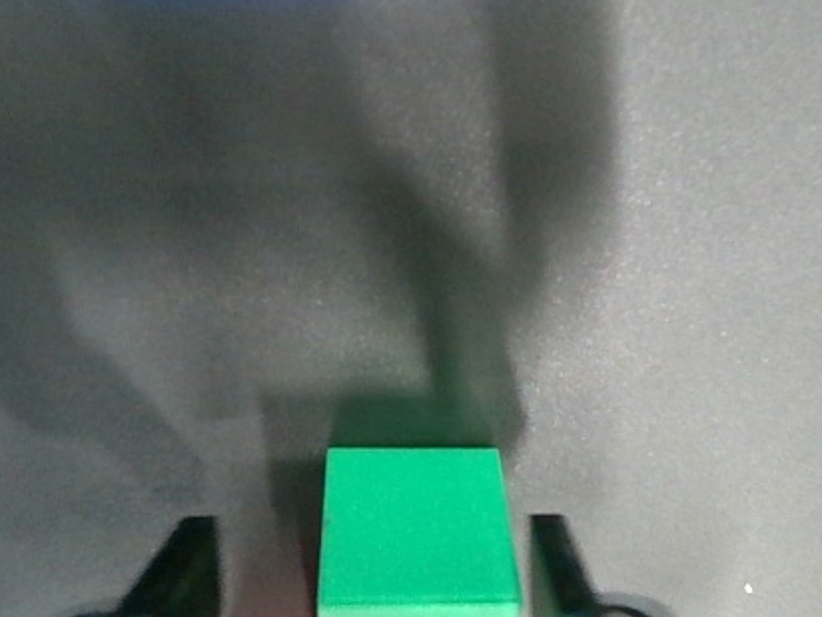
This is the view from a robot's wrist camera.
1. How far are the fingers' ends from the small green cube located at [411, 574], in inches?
1.3 inches
